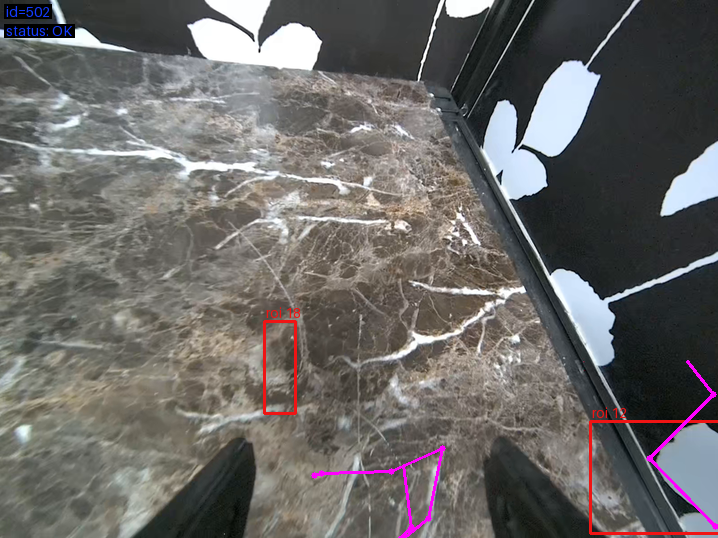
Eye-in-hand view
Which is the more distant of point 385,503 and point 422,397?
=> Of point 385,503 and point 422,397, the one farther from the camera is point 422,397.
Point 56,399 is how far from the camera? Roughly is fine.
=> From the lens, point 56,399 is about 17 cm away.
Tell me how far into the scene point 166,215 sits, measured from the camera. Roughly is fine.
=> In camera coordinates, point 166,215 has a depth of 24 cm.
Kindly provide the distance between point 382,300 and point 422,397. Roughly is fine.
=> Point 422,397 lies at a distance from point 382,300 of about 7 cm.
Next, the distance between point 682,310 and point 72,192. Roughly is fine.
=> From point 682,310 to point 72,192 it is 49 cm.
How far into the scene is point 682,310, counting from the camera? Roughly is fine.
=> From where the picture was taken, point 682,310 is about 25 cm away.
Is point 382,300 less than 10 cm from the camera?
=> no
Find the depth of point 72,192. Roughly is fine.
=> Point 72,192 lies at roughly 23 cm from the camera.
